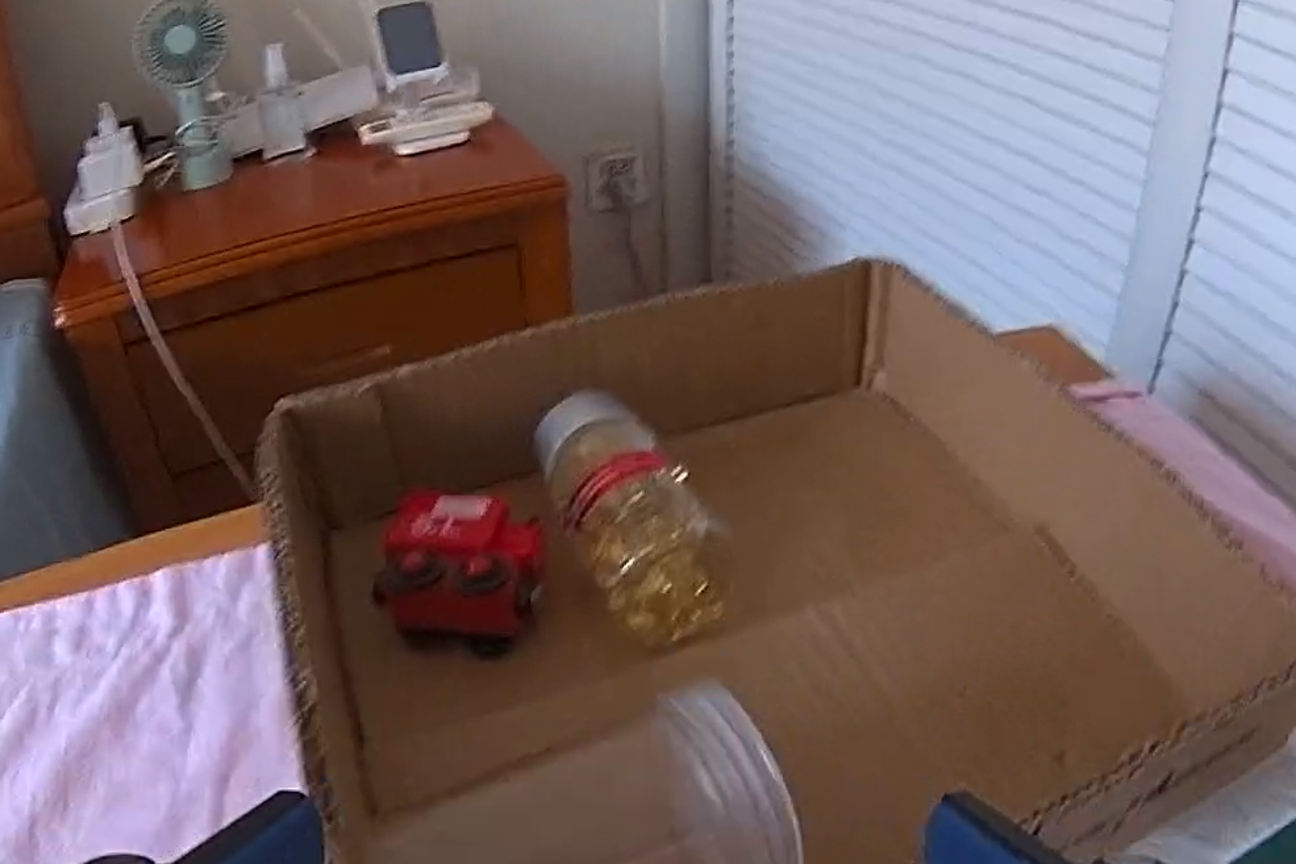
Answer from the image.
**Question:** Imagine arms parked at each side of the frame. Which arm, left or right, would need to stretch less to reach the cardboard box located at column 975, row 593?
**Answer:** right

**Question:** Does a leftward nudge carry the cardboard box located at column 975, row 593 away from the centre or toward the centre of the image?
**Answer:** toward the centre

